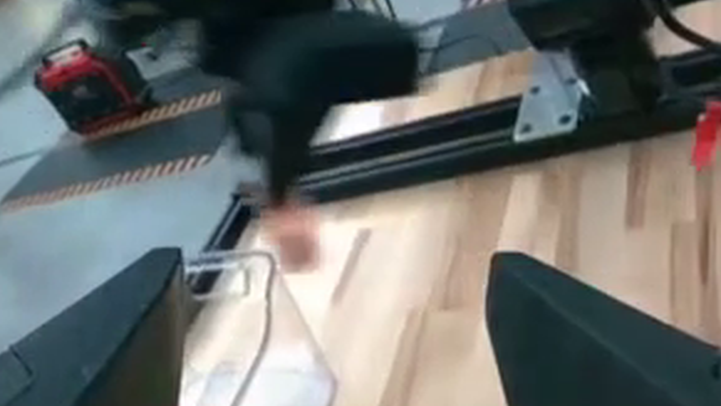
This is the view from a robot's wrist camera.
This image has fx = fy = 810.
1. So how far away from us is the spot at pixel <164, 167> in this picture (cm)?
~327 centimetres
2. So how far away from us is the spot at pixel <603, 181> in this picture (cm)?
~59 centimetres
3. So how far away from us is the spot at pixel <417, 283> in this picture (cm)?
~60 centimetres
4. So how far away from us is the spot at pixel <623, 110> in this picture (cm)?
~61 centimetres
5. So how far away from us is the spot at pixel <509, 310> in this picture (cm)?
~10 centimetres
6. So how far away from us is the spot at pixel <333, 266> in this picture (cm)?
~67 centimetres
